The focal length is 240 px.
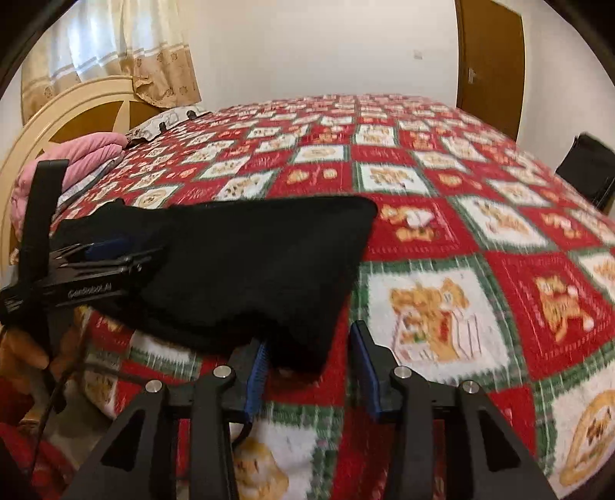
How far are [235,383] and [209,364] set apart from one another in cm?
7.4

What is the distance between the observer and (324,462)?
7.9 centimetres

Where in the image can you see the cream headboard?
(77,104)

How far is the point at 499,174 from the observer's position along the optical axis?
0.891ft

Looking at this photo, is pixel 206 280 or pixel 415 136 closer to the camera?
pixel 206 280

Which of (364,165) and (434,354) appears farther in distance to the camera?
(364,165)

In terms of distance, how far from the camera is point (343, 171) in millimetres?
279

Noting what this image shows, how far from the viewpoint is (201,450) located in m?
0.042

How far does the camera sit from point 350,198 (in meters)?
0.181

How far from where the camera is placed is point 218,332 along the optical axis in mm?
124

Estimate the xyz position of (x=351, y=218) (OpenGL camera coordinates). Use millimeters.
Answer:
(30, 33, -167)

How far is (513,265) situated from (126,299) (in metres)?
0.296

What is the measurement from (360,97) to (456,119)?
2.164 ft

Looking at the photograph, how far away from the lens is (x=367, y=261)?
0.160 meters

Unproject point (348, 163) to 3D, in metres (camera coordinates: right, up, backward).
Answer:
(0.052, 0.138, -0.299)

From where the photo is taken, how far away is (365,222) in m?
0.169

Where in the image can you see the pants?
[250,269]

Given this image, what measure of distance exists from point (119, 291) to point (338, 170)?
0.269 metres

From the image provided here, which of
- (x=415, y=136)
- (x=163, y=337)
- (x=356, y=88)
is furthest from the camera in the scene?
(x=356, y=88)
